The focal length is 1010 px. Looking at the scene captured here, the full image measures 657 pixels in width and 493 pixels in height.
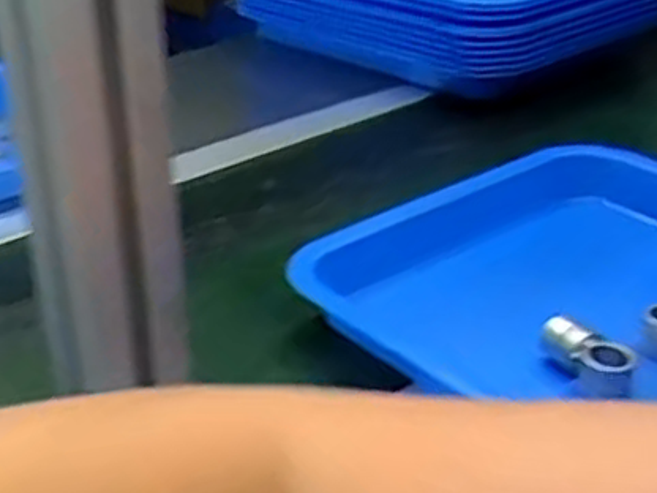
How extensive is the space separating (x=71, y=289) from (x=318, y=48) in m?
0.740

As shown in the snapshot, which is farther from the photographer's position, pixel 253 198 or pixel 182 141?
pixel 182 141

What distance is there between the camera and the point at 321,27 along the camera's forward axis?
3.428 ft

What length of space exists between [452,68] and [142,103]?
65.9cm

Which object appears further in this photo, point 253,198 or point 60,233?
point 253,198

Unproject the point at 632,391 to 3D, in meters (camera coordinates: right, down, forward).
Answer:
(0.156, 0.075, 0.544)

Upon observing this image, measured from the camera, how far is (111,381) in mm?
358

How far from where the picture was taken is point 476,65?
37.27 inches

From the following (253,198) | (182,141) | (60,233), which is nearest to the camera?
(60,233)

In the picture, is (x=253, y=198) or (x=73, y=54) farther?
(x=253, y=198)

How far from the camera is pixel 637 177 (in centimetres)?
72.4

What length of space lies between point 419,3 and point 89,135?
2.256 ft

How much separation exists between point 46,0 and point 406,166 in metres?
0.618

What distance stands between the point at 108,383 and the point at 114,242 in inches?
2.18

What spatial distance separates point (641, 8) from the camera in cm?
104.8

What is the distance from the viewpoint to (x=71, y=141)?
1.067 ft

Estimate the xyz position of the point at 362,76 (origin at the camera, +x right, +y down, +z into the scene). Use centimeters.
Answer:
(3.4, -17.2, 103.0)

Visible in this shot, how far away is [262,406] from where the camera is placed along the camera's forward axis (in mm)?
253

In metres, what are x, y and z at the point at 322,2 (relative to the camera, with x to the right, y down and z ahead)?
(-0.006, -0.254, 1.053)

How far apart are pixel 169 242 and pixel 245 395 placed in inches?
4.10

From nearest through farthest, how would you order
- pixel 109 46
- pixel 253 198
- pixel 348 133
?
pixel 109 46, pixel 253 198, pixel 348 133

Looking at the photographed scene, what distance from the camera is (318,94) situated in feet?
3.676

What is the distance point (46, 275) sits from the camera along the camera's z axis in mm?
353
